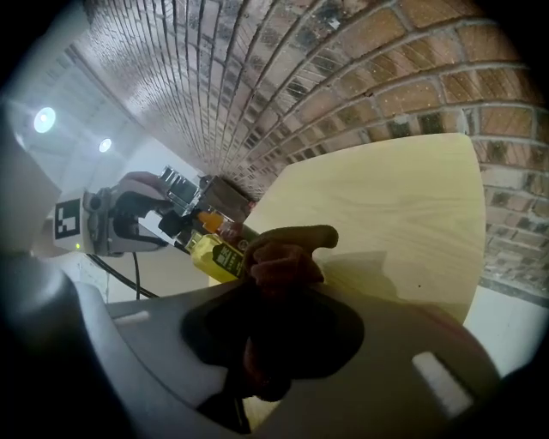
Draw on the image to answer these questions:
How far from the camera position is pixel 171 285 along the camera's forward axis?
1.142 metres

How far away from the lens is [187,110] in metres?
0.581

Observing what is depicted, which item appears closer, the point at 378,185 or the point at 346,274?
the point at 346,274

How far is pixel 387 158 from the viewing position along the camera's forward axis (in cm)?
18.5

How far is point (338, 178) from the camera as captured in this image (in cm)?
26.2

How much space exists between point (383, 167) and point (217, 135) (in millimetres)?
872

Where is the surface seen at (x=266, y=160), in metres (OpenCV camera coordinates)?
(-0.046, -0.295, 0.674)

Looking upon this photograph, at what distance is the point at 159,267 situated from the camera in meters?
1.158

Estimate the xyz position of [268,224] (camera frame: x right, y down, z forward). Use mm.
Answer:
(-17, 27, 375)

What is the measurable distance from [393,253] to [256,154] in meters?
0.711

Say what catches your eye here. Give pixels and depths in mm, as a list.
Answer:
- bunched brown cloth (286,253): 98 mm

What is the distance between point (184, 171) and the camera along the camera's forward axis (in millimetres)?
4214

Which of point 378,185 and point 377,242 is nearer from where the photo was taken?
point 377,242

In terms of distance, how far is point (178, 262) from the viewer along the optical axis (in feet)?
4.889

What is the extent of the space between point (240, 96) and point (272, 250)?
49.9cm

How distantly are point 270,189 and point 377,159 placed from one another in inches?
16.07

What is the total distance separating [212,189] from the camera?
67.52 inches

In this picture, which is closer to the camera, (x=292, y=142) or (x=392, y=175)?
(x=392, y=175)
